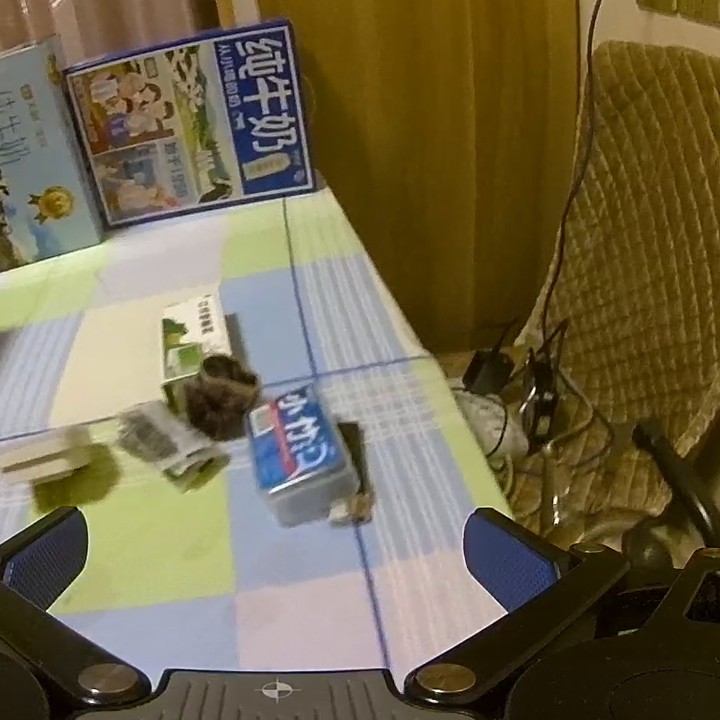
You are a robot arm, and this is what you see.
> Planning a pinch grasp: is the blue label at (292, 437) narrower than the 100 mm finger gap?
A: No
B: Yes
B
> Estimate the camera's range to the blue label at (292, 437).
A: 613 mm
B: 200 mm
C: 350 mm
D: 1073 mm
C
